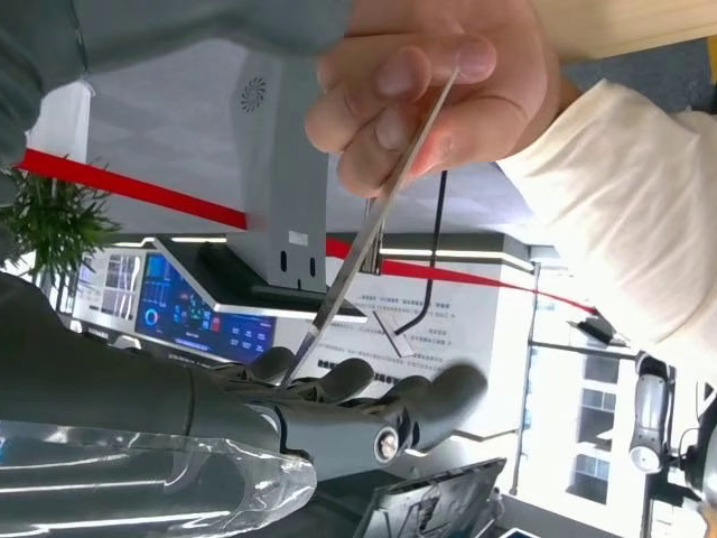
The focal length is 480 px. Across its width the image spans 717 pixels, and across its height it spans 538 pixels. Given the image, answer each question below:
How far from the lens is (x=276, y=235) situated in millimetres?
1122

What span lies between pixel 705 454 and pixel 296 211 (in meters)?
1.372

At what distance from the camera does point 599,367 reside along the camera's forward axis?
569.7 centimetres

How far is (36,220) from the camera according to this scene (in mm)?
2335

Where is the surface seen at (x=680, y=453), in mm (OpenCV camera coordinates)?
(1017, 584, 1560)

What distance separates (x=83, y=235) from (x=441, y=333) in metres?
4.077

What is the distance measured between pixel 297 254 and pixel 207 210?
0.235m

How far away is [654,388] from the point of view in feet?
5.204

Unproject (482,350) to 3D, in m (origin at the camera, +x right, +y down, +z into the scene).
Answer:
(1.358, 0.898, 5.385)

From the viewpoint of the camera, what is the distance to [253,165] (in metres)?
1.173

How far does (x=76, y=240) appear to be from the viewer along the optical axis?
2.470 meters

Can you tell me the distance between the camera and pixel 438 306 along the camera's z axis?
5.726 metres

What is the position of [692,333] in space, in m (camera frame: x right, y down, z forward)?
(0.327, 0.063, 0.485)

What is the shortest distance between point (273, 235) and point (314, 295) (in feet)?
0.610

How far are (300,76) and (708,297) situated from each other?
99.4 centimetres

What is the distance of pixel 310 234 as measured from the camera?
120.6cm

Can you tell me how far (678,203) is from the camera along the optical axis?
0.468m
